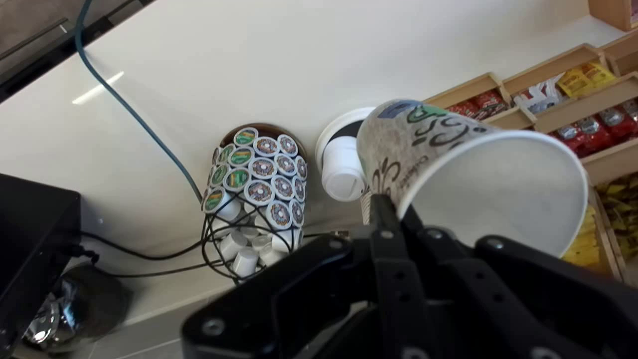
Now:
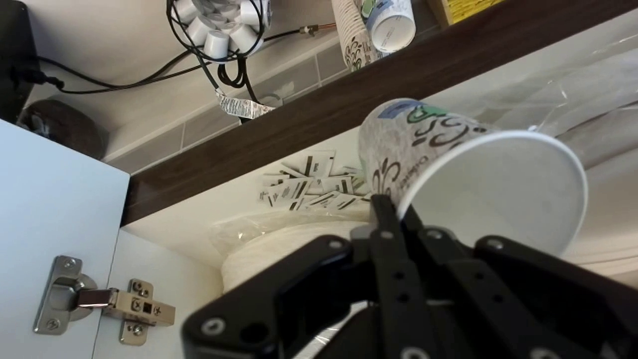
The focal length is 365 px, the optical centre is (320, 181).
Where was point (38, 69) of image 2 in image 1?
[78, 243]
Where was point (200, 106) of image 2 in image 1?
[225, 284]
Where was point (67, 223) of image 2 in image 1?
out of view
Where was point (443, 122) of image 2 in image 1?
moved
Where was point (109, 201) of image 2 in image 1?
out of view
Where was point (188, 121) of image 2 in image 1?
[211, 298]
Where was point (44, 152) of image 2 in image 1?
out of view
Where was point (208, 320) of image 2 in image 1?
on the gripper
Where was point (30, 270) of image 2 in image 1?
out of view
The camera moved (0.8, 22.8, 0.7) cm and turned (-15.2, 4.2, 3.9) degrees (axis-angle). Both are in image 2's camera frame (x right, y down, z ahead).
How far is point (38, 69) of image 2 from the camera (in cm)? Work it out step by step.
Same point in image 1: (78, 243)
Lens distortion: small
With the camera's turn undone = (78, 243) rotated by (15.2, -4.2, -3.9) degrees = (43, 164)
Shift in y = 164 − 69 = 95 px
Pixels from centre = 164 − 181 = -17 px
Depth = (focal length × move down − pixels from centre × move ahead) ÷ shift = (365 × 22.8 − (-17) × 0.7) ÷ 95 = (8322 − (-11.9)) ÷ 95 = 8333.9 ÷ 95 = 87.7 cm
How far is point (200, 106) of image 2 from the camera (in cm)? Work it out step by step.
Same point in image 1: (225, 284)
Lens distortion: small
With the camera's turn undone = (225, 284) rotated by (15.2, -4.2, -3.9) degrees = (204, 193)
Shift in y = 193 − 106 = 87 px
Pixels from centre = 193 − 181 = 12 px
Depth = (focal length × move down − pixels from centre × move ahead) ÷ shift = (365 × 22.8 − 12 × 0.7) ÷ 87 = (8322 − 8.4) ÷ 87 = 8313.6 ÷ 87 = 95.6 cm
